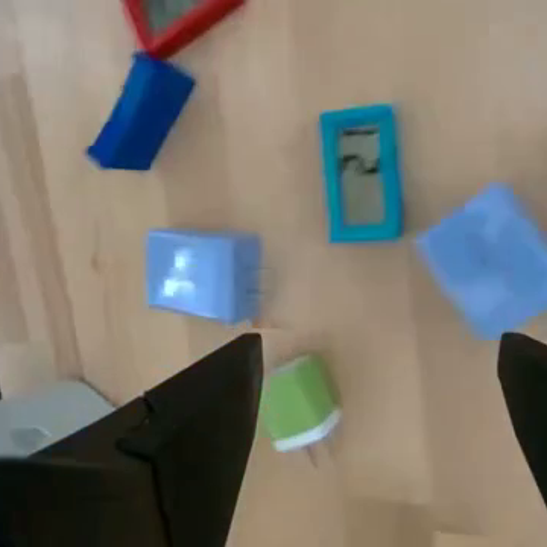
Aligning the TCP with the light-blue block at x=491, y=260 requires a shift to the right.
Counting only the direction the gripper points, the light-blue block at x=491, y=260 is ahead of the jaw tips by 99mm.
